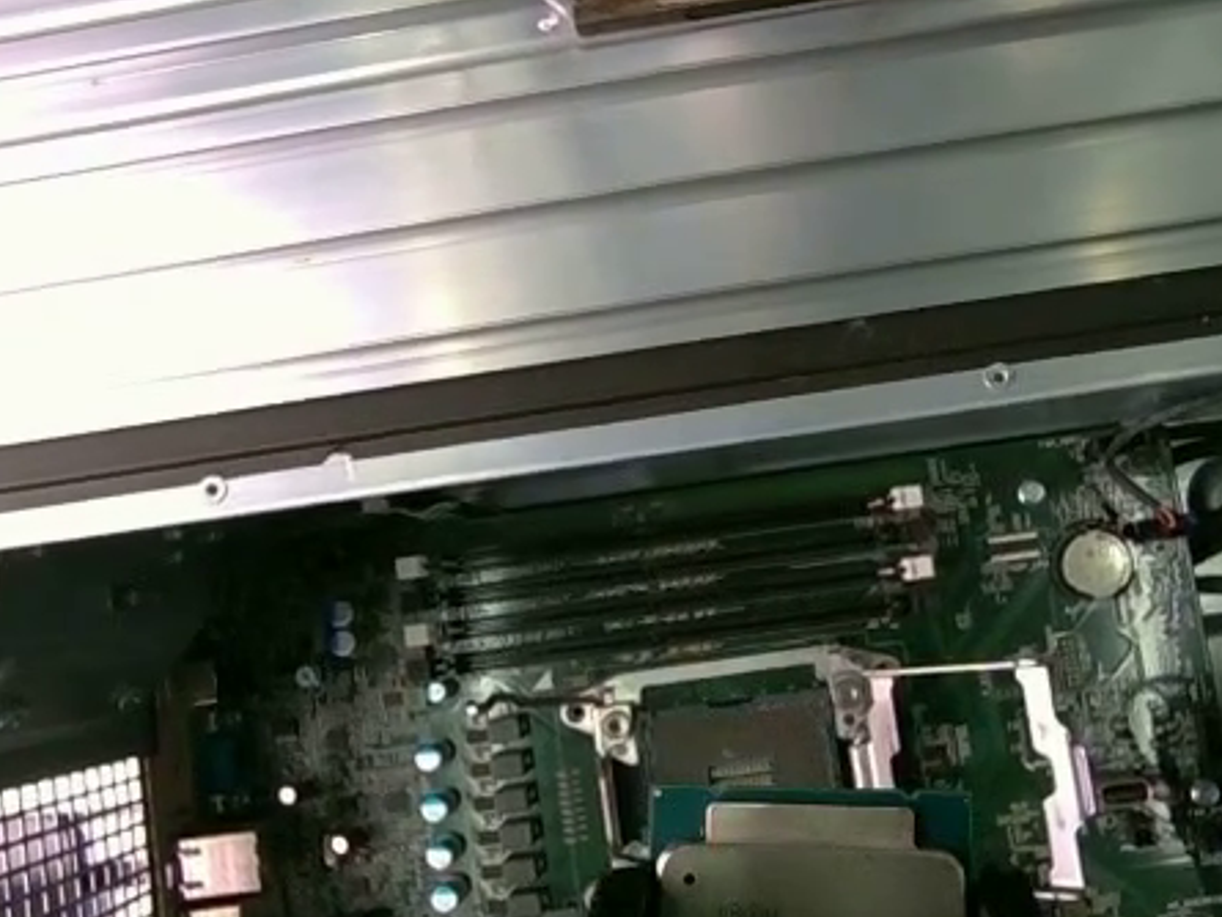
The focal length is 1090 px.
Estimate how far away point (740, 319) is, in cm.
35.8
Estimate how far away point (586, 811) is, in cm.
32.8
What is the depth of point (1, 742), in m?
0.236
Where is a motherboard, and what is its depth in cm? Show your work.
Location: (446, 726)
Endpoints: (193, 711), (1220, 746)
Span in pixels = √((1220 - 193)² + (746 - 711)²) = 1028 px
Actual span ≈ 30.7 cm
Distance from the camera = focal length × actual span / span in pixels = 1090 × 30.7 / 1028 = 32.6 cm
